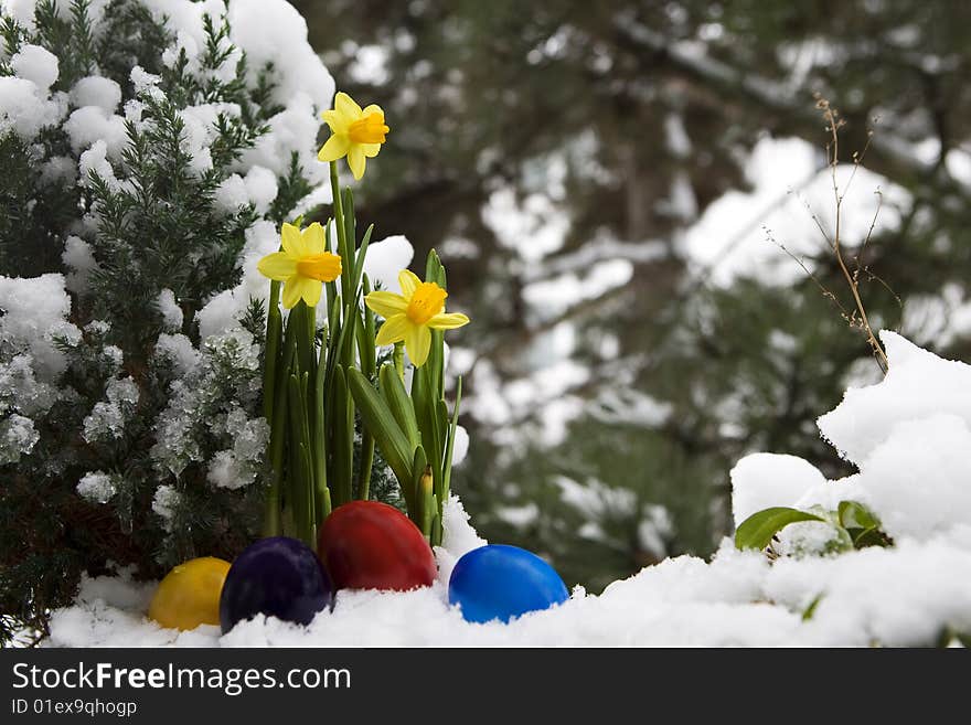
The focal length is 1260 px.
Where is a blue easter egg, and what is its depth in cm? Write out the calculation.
Location: (503, 584)
Edges: (448, 584), (565, 585)
Span in pixels = sqrt((565 - 448)^2 + (585 - 584)^2) = 117 px
Real span ≈ 5.6 cm
Distance = focal length * real span / span in pixels = 1260 * 5.6 / 117 = 60.3 cm
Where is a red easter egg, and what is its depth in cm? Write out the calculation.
Location: (374, 548)
Edges: (320, 531), (436, 569)
Span in pixels = sqrt((436 - 320)^2 + (569 - 531)^2) = 122 px
Real span ≈ 5.9 cm
Distance = focal length * real span / span in pixels = 1260 * 5.9 / 122 = 60.9 cm
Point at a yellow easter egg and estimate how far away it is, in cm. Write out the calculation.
Location: (190, 594)
Edges: (159, 622), (227, 562)
Span in pixels = sqrt((227 - 159)^2 + (622 - 562)^2) = 91 px
Real span ≈ 4.4 cm
Distance = focal length * real span / span in pixels = 1260 * 4.4 / 91 = 60.9 cm
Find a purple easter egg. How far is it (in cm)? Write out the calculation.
Location: (275, 584)
Edges: (220, 597), (326, 572)
Span in pixels = sqrt((326 - 220)^2 + (597 - 572)^2) = 109 px
Real span ≈ 4.9 cm
Distance = focal length * real span / span in pixels = 1260 * 4.9 / 109 = 56.6 cm
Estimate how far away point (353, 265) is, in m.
0.66
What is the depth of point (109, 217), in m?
0.62
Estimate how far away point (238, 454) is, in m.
0.62
